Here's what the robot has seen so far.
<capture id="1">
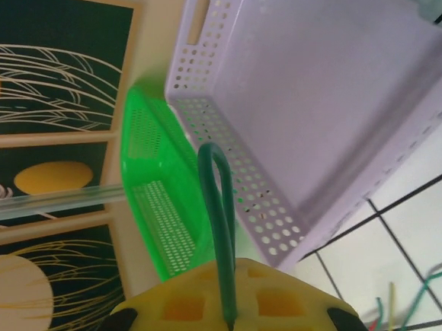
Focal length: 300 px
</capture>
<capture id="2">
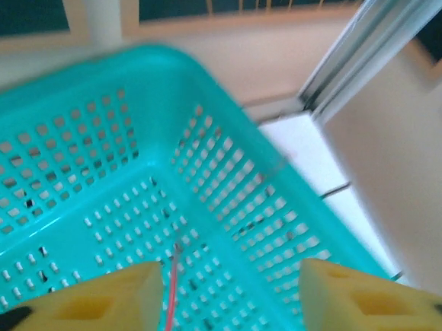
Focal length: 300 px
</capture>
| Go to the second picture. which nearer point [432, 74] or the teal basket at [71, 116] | The teal basket at [71, 116]. |
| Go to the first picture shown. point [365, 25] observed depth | 278 millimetres. |
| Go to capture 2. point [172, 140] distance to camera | 248 millimetres. |
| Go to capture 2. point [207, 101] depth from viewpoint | 201 millimetres. |
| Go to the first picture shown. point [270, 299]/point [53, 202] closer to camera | Point [270, 299]. |
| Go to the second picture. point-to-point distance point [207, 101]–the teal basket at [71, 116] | 86 millimetres. |
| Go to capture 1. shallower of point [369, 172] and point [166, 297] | Point [166, 297]. |
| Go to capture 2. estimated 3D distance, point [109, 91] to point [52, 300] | 152 millimetres. |
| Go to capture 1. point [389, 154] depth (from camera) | 194 millimetres. |
